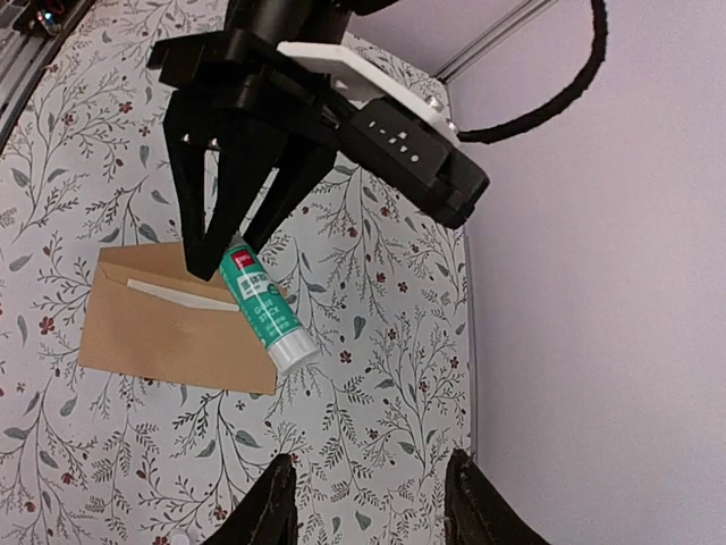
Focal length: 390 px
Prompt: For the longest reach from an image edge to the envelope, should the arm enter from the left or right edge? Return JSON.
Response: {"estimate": "right"}

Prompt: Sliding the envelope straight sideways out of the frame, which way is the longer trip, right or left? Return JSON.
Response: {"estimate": "right"}

